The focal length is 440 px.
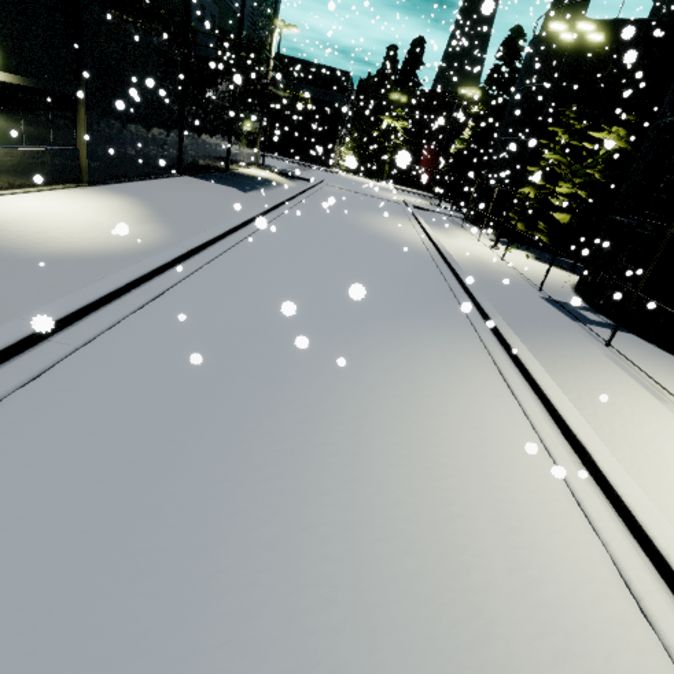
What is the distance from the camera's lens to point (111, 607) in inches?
112

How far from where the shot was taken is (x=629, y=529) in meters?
4.73

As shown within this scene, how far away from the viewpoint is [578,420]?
6.51m

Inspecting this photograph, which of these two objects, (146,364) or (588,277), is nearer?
(146,364)

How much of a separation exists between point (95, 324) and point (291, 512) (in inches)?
169

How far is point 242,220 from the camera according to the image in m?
14.8

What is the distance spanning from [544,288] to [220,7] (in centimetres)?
2123

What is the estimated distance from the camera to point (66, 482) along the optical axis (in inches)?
147

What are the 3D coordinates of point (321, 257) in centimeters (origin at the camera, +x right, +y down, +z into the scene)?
(-48, -241, 1387)

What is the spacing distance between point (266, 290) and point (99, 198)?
25.1ft

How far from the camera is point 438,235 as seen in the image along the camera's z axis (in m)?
27.0

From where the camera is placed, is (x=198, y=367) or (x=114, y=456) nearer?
(x=114, y=456)

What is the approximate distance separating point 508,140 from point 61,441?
34.3 metres

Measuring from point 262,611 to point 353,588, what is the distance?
76 cm

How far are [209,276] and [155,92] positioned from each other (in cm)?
1325

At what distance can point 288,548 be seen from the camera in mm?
3610

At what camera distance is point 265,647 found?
283 cm

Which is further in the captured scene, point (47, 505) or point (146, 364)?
point (146, 364)

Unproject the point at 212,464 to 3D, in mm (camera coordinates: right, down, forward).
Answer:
(-1264, 1298, 4339)

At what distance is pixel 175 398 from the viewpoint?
526 cm

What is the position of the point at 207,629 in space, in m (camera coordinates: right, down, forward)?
(-0.89, 2.01, 2.85)

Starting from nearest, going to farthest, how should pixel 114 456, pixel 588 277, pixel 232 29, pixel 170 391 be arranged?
pixel 114 456 → pixel 170 391 → pixel 588 277 → pixel 232 29

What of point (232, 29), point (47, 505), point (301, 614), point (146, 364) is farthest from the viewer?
point (232, 29)
